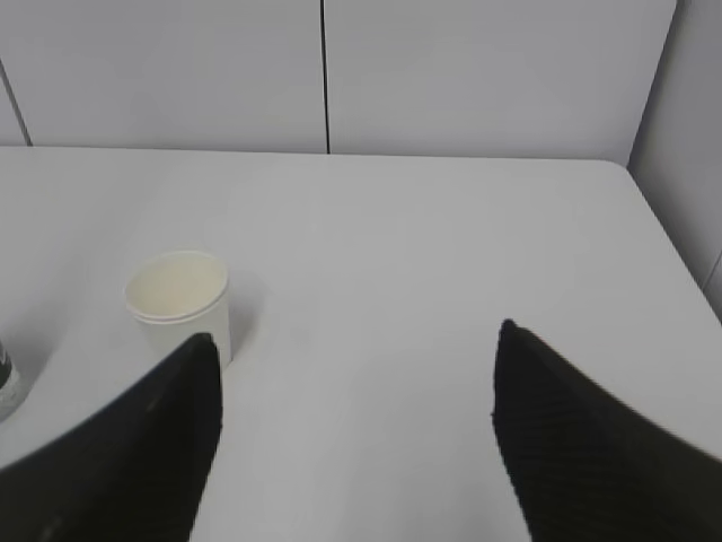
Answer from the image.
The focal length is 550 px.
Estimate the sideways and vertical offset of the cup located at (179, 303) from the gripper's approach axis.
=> 5.4 inches left, 5.8 inches down
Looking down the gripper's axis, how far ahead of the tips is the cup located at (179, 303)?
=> 11.4 inches
